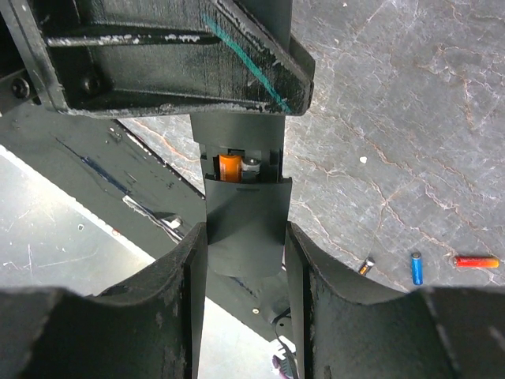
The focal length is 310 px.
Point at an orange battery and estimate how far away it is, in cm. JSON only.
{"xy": [230, 163], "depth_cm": 12.9}
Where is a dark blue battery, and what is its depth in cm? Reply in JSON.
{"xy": [416, 257], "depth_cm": 35.0}
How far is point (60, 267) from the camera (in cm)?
41.5
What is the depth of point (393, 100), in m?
0.273
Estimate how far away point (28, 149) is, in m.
0.333
